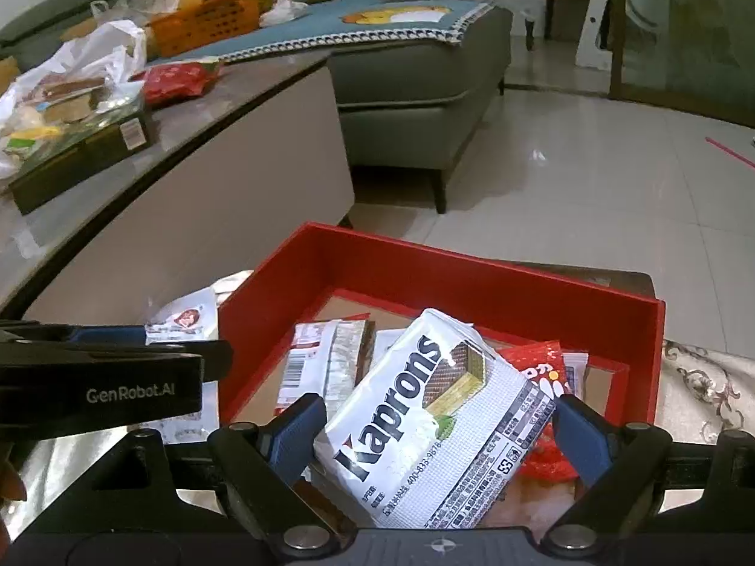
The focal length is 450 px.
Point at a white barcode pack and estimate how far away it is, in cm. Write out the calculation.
Location: (442, 420)
Edges: (361, 383), (500, 490)
Apparent span = sqrt((500 - 361)**2 + (490 - 383)**2) = 175 px
Physical span ~ 5.3 cm
Depth = focal length * physical span / apparent span = 450 * 5.3 / 175 = 13.6 cm
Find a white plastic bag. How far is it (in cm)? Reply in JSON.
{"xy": [112, 52], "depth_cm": 53.9}
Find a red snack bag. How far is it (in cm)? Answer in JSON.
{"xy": [539, 360], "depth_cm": 28.9}
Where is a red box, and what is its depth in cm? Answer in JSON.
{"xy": [515, 306], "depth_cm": 32.6}
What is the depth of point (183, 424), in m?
0.178
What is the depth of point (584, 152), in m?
1.202
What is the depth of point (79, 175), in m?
0.365
